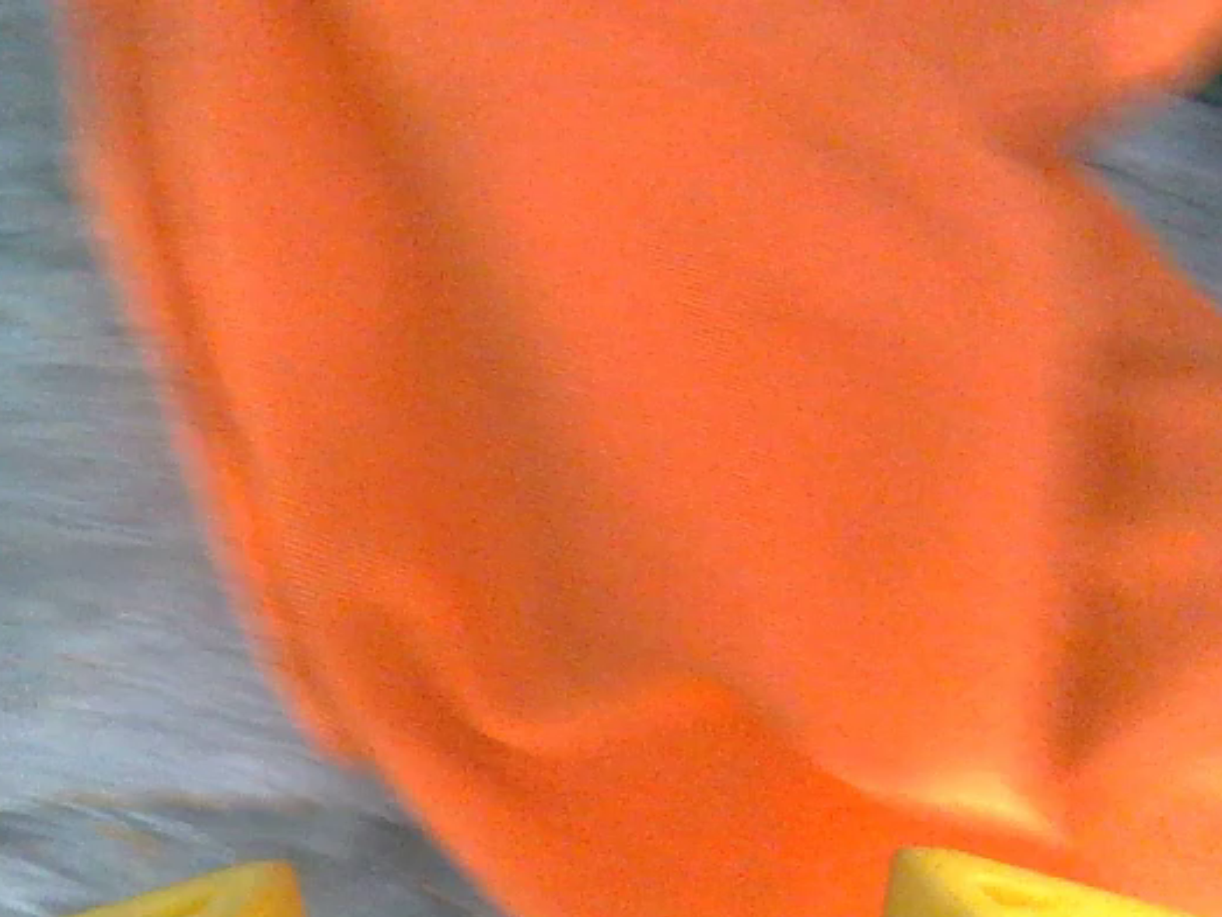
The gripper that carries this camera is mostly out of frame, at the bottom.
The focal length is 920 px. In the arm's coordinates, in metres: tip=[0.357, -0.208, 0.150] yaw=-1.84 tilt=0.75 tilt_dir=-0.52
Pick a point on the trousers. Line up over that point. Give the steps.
Trousers: at (703, 467)
Where the gripper would land: (470, 857)
Offset right in the picture ≈ 0.041 m
Offset up in the picture ≈ 0.078 m
Picture right, in the arm's axes = (cos(yaw), sin(yaw)) = (cos(-1.84), sin(-1.84)) = (-0.266, -0.964)
Picture up, in the arm's axes = (-sin(yaw), cos(yaw)) = (0.964, -0.266)
Move = offset right × picture right + offset up × picture up = 0.041 × (-0.266, -0.964) + 0.078 × (0.964, -0.266) = (0.064, -0.060) m
New position = tip + move = (0.357, -0.208) + (0.064, -0.060) = (0.421, -0.268) m
Length of the move = √(0.064² + (-0.060)²) = 0.088 m
Lined up before the move (within 0.02 m)? 0.088 ≥ 0.02, so no
